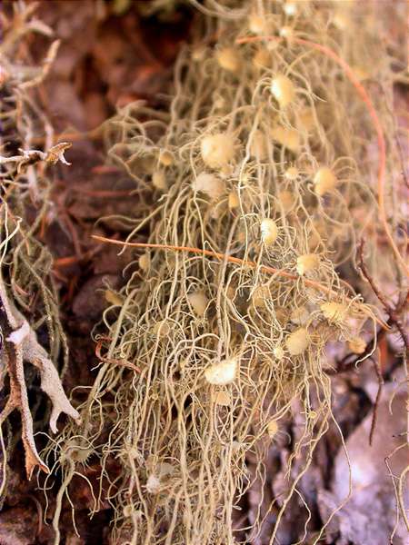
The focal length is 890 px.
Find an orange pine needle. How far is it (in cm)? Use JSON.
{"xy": [230, 259], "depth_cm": 19.5}
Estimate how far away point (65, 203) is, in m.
0.234
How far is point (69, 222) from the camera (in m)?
0.231
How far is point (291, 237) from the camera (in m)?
0.204
